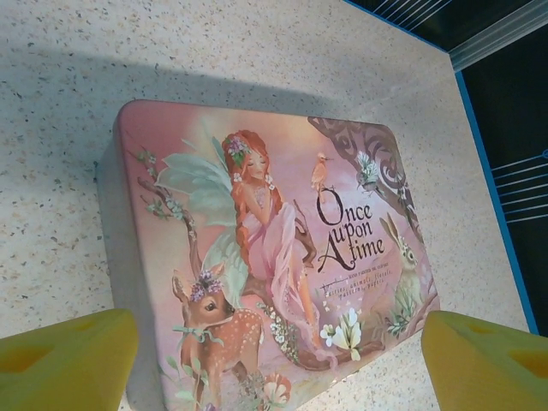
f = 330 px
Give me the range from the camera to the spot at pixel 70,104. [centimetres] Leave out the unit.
23.2

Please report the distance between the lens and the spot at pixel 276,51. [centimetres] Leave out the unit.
37.2

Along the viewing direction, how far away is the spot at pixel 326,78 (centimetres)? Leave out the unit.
41.5

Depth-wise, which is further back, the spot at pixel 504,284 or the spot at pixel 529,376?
spot at pixel 504,284

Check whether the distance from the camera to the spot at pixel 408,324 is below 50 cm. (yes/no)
yes

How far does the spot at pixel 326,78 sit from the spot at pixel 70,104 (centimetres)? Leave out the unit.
29.1

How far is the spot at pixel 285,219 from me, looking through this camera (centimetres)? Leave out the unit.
21.1

